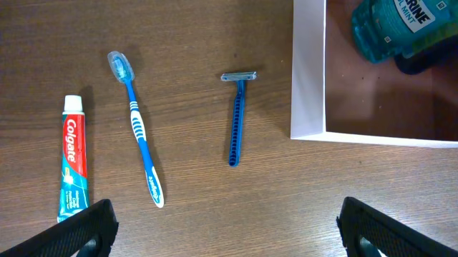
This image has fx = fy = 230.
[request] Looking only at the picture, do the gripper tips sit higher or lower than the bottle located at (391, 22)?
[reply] lower
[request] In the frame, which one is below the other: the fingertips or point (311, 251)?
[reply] point (311, 251)
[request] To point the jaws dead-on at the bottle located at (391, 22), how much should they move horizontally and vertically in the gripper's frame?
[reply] 6.8 in right; 2.6 in up
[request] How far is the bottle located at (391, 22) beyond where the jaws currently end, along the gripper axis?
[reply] 7.9 in
